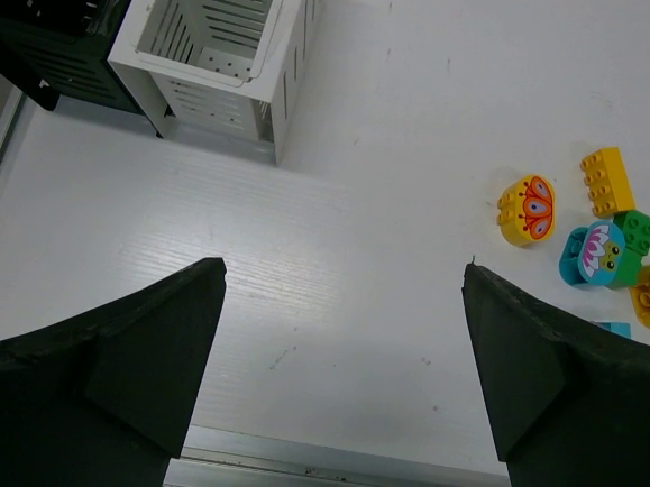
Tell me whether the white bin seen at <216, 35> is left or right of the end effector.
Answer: Looks like left.
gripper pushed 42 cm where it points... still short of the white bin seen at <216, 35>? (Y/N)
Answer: N.
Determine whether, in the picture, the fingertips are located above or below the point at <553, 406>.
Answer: The fingertips appear above the point at <553, 406> in the picture.
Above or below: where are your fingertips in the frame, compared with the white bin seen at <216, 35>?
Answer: In the frame, the fingertips are below the white bin seen at <216, 35>.
